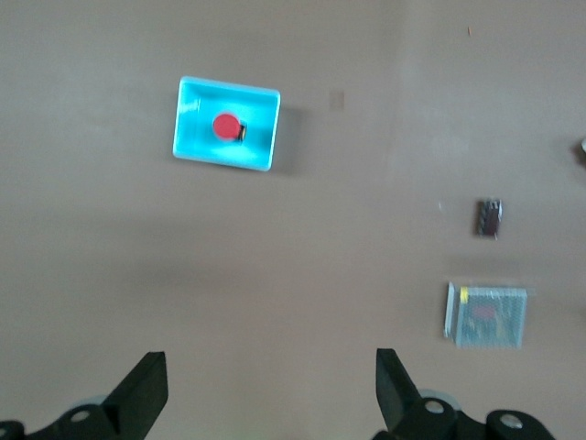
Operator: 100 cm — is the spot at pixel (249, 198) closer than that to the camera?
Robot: yes
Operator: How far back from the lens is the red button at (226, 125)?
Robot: roughly 49.7 cm
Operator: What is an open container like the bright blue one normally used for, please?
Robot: Holding or sorting small items.
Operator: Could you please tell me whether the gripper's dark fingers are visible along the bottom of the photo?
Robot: Yes, they are.
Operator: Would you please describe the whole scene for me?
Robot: The camera looks down on a plain, greyish-beige surface with a few small objects spread across it. A bright blue open container with a round red item inside sits towards the upper left, while a small dark object and a translucent, bluish packaged item lie on the right. Two black gripper fingers reach in from the bottom edge.
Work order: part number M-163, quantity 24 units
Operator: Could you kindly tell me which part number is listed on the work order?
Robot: M-163
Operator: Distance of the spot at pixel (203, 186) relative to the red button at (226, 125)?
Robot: roughly 13.1 cm
